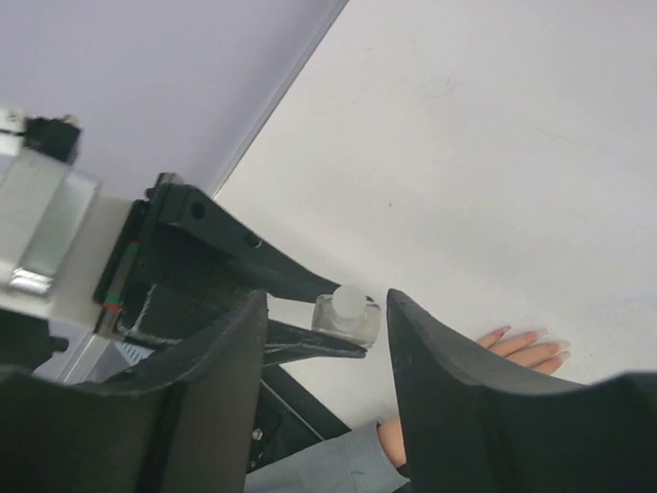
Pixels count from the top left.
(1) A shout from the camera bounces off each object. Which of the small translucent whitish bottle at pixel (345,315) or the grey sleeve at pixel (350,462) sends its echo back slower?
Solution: The grey sleeve.
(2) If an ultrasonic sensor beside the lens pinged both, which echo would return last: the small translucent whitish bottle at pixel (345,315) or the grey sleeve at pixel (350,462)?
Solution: The grey sleeve.
